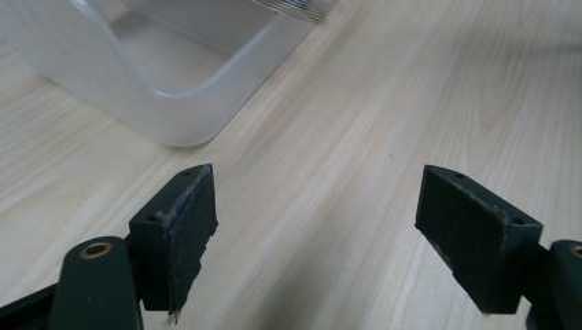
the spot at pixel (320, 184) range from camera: 166 millimeters.
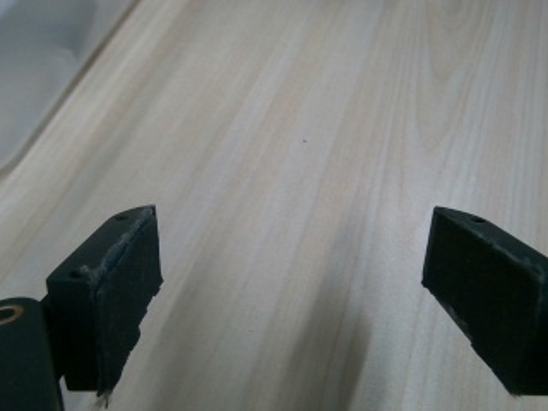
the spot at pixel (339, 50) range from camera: 178 millimeters.
